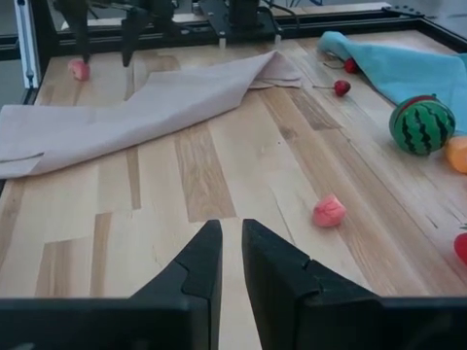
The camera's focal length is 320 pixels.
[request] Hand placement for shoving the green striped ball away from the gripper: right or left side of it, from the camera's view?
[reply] Left
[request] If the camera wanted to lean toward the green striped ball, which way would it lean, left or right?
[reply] Right
